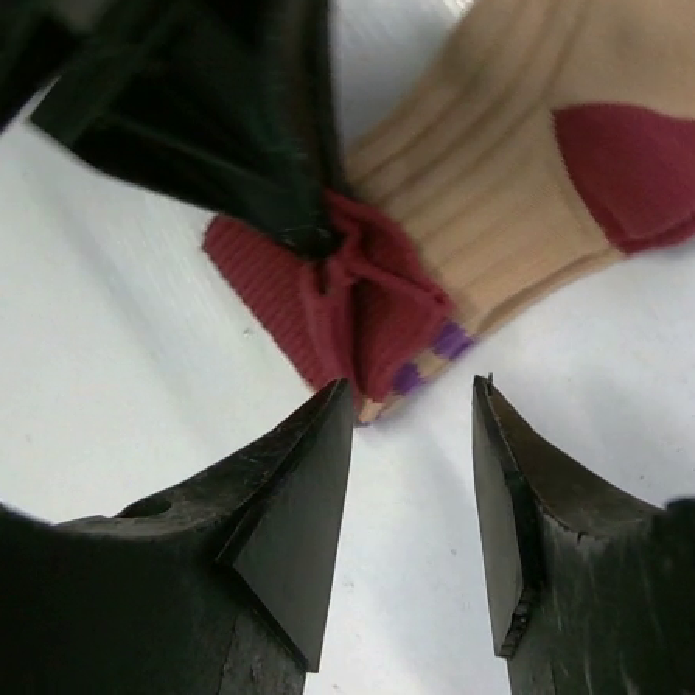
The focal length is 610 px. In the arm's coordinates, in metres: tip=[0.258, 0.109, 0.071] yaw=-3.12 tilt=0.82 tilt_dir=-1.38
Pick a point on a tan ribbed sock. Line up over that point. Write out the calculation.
Tan ribbed sock: pixel (551, 151)
Spot straight below the gripper: (445, 363)
Offset right in the picture ≈ 0.033 m
Offset up in the picture ≈ 0.068 m
Picture right, in the arm's axes = (cos(yaw), sin(yaw)) = (cos(-3.12), sin(-3.12)) = (-1.000, -0.022)
Picture up, in the arm's axes = (-sin(yaw), cos(yaw)) = (0.022, -1.000)
Move = offset right * picture right + offset up * picture up = 0.033 * (-1.000, -0.022) + 0.068 * (0.022, -1.000) = (-0.032, -0.069) m
Target = tip + move = (0.258, 0.109) + (-0.032, -0.069) = (0.226, 0.040) m
Distance to move = sqrt((-0.032)^2 + (-0.069)^2) = 0.076 m
Lined up already (within 0.02 m)? 0.076 >= 0.02, so no
